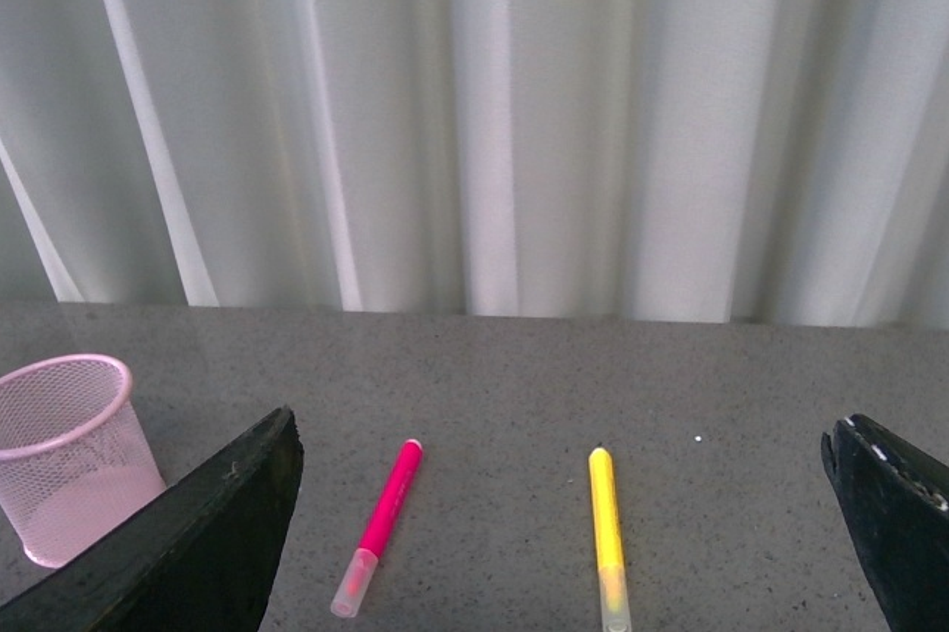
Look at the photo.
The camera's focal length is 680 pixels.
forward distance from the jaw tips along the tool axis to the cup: 19.5 centimetres
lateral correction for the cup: left
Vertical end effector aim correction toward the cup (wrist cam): down
